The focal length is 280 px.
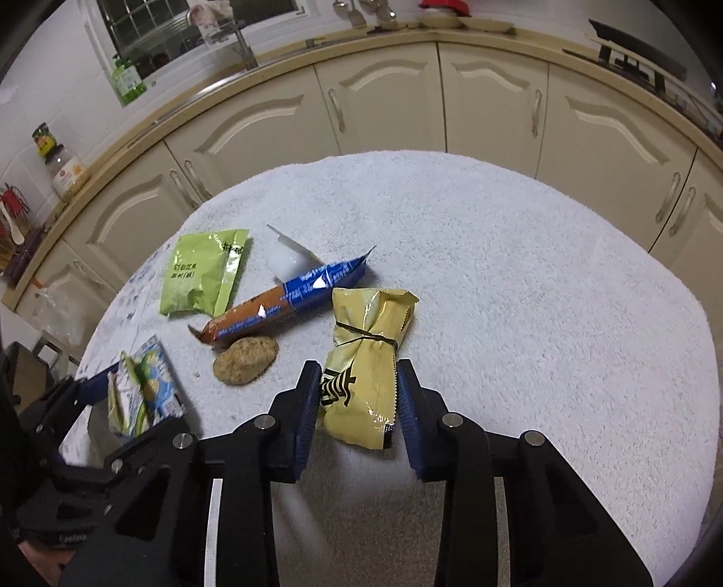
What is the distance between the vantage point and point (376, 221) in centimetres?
17.8

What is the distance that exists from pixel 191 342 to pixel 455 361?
0.156 metres

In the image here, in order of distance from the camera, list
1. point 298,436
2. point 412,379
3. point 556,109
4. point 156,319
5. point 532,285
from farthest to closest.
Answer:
point 556,109 > point 156,319 > point 532,285 > point 412,379 > point 298,436

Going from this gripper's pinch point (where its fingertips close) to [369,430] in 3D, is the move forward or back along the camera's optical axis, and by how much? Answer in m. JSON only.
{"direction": "back", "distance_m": 0.039}

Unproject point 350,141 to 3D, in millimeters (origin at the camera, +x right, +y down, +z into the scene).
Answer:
(-14, -453, 722)

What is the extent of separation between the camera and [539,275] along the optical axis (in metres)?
0.130

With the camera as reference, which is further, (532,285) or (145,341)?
(145,341)

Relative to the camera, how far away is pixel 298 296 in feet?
0.445

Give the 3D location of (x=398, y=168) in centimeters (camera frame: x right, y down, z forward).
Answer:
(3.4, -10.4, 20.7)

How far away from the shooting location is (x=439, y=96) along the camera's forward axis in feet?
2.312

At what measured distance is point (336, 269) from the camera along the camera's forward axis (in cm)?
13.7

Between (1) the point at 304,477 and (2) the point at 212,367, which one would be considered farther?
(2) the point at 212,367

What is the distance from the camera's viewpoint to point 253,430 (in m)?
0.072

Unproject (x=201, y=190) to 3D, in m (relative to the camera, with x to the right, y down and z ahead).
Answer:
(-0.410, -0.281, 0.620)

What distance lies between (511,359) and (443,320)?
3.9 cm

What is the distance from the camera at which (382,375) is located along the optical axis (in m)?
0.103

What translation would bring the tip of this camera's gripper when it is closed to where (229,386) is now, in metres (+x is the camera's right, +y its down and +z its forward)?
(-0.070, 0.012, 0.006)

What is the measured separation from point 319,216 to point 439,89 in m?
0.839

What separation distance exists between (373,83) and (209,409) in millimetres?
823

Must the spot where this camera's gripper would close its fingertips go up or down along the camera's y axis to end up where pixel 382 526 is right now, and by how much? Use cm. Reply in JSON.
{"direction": "down", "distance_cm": 5.7}

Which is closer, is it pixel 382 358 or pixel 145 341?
pixel 382 358

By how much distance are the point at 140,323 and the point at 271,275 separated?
0.431ft

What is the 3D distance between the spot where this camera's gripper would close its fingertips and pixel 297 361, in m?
0.031

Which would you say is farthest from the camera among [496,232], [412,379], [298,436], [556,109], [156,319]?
[556,109]

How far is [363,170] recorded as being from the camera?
0.706 feet

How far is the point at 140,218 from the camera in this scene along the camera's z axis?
1.858 ft

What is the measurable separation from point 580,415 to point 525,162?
2.568 feet
